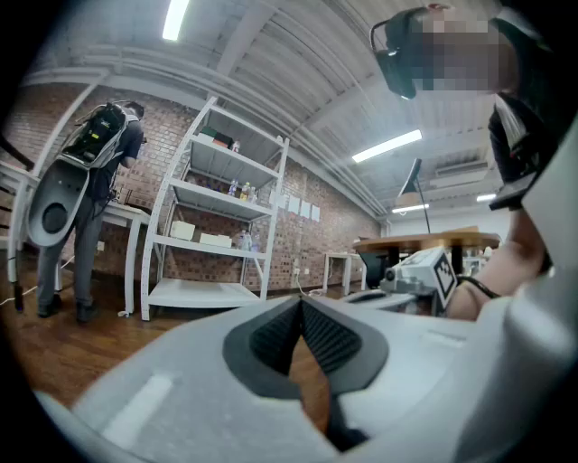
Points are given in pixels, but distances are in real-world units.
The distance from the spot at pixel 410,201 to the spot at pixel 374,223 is 439 centimetres.
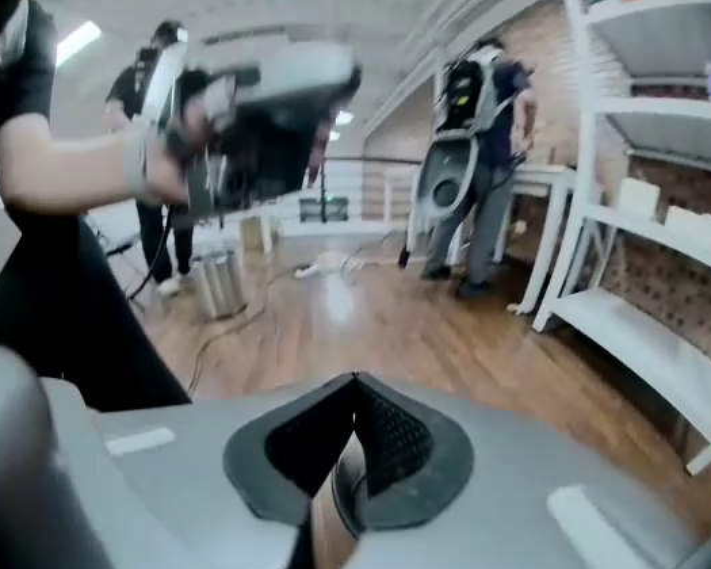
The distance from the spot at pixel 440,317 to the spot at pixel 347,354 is 49 centimetres.
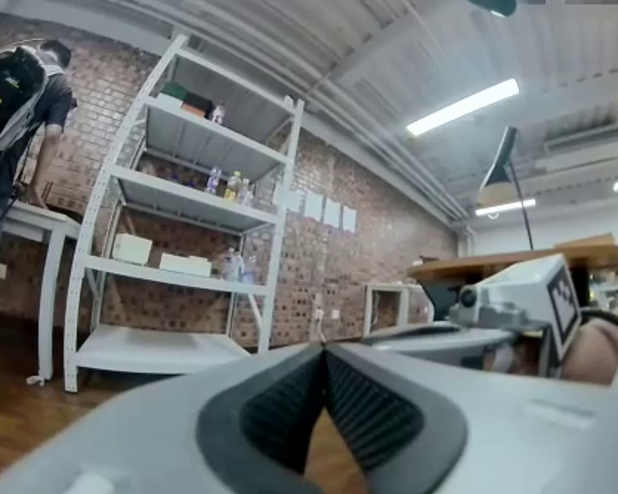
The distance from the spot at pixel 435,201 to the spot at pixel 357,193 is 231 centimetres.
